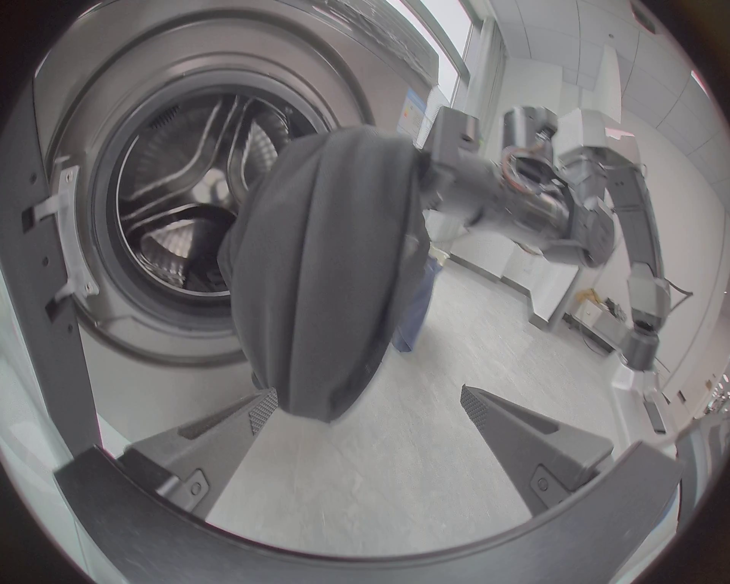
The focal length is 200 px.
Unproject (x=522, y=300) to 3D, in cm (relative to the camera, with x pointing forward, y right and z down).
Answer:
(188.3, 180.4, 10.9)

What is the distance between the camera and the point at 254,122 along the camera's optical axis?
0.334 m

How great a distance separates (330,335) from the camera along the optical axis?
12.8 cm

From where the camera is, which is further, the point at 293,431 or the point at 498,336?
the point at 498,336

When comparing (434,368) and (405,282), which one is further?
(434,368)

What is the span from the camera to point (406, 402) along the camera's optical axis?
0.553 metres

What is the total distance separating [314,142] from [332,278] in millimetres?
93

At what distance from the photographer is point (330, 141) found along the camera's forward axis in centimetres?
10.5

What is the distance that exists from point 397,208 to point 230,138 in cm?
46.0

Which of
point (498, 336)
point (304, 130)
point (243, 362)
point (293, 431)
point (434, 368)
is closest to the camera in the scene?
point (304, 130)

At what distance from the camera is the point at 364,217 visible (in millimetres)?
114

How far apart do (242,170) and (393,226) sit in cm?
45.4

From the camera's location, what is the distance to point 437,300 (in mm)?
1239

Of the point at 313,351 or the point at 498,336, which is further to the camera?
the point at 498,336

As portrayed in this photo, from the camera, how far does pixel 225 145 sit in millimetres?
307

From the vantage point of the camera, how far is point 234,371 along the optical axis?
281 mm

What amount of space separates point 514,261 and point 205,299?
109.73 inches

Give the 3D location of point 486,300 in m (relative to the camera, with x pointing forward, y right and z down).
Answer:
(1.517, 1.027, 0.081)

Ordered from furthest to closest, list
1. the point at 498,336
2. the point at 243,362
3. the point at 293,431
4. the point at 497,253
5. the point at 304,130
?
the point at 497,253 → the point at 498,336 → the point at 293,431 → the point at 243,362 → the point at 304,130

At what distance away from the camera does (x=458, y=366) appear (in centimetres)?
74.1

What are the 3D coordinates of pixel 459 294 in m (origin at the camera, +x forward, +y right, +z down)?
(1.453, 0.736, 0.030)

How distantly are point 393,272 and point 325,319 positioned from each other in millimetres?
54

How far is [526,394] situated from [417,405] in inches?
22.42
